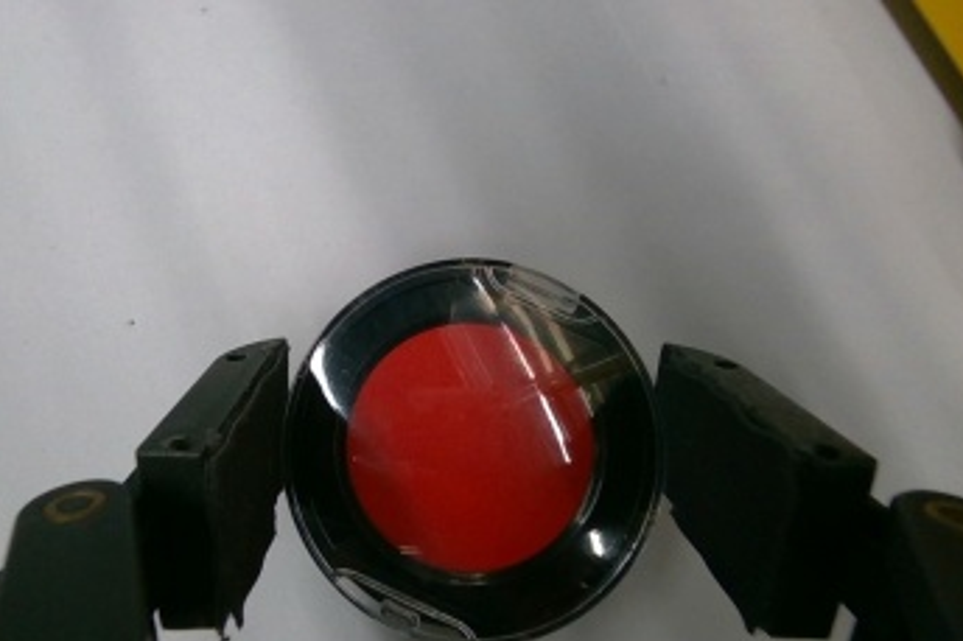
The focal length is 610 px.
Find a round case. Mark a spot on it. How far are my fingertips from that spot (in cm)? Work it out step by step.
Where the fingertips would meet: pixel (458, 371), depth ≈ 11.2 cm
Round case: pixel (471, 449), depth ≈ 8.3 cm
Forward = object depth − fingertip depth = 8.3 − 11.2 = -2.9 cm
Right of the fingertips ≈ -0.1 cm
Down from the fingertips ≈ 0.9 cm
Distance = √(forward² + right² + down²) = √((-2.9)² + (-0.1)² + 0.9²) = 3.0 cm
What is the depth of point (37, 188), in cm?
13.3
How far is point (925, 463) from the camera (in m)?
0.121
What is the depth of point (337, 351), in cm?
8.5
